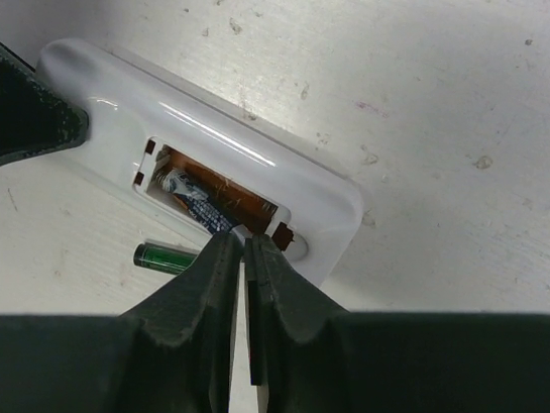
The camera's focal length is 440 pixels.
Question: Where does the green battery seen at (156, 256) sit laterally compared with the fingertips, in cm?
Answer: Left 4 centimetres

